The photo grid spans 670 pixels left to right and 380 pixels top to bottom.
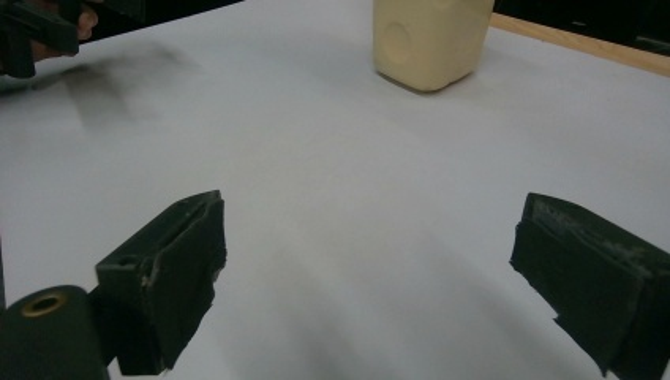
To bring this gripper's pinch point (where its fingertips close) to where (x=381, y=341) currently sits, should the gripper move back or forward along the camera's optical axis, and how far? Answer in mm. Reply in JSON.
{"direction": "forward", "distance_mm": 48}

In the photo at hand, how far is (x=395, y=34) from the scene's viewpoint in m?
0.29

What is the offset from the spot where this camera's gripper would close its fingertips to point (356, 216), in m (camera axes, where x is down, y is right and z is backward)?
(0.010, 0.005, -0.102)

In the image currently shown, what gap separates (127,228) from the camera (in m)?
0.22

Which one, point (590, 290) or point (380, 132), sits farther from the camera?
point (380, 132)

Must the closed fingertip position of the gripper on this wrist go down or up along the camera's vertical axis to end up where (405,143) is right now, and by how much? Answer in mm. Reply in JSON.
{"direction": "up", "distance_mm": 42}

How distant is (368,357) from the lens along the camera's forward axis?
0.510 feet

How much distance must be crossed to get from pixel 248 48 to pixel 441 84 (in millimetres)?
234

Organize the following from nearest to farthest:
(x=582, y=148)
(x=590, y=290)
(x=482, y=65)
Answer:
(x=590, y=290) < (x=582, y=148) < (x=482, y=65)

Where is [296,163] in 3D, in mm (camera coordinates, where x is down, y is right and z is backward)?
(-19, -28, -254)

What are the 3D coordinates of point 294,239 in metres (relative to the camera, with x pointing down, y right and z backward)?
(0.030, -0.024, -0.205)

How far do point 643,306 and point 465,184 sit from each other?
6.86 inches

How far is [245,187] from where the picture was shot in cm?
23.9

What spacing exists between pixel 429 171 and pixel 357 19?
299mm

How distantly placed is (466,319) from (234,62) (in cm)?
34.5

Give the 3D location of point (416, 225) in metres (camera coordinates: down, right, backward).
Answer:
(0.022, 0.049, -0.207)

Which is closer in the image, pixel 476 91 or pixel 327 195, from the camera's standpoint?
pixel 327 195

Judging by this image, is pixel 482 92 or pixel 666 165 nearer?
pixel 666 165

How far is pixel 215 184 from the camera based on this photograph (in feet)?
0.80

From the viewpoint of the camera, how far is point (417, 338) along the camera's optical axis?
0.16 m

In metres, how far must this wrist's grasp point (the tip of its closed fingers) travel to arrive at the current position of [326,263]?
0.09

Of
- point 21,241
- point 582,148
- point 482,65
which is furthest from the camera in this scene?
point 482,65

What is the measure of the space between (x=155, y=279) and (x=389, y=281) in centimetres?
14.0

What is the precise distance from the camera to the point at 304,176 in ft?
0.80

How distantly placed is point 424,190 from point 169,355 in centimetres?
18.7

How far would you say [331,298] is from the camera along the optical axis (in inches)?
6.96

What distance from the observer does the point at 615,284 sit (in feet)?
0.20
